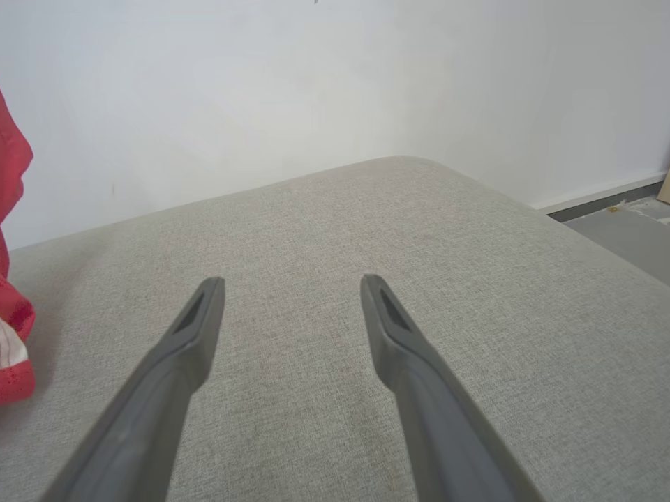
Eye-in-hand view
Query: The spot at pixel (247, 368) is how far from the camera, in centimetres? Digits only.
Result: 20.1
Query: Compute the depth of the spot at pixel (271, 224) in camera coordinates. [centimetres] Digits only.
Result: 35.1
Query: From the camera, how far is the spot at pixel (26, 381), in centimetres? Digits only.
Result: 17.4
Query: Given the spot at pixel (593, 279) and the spot at pixel (125, 21), return the one farther from the camera.
Result: spot at pixel (125, 21)
Query: From where this photo was taken, how far away is the spot at pixel (415, 30), in centimetres? Digits only.
Result: 59.6
Query: In three-dimensional space, how far apart are the spot at pixel (271, 224) and the spot at pixel (106, 116), in centimetres? Digits only.
Result: 36.8
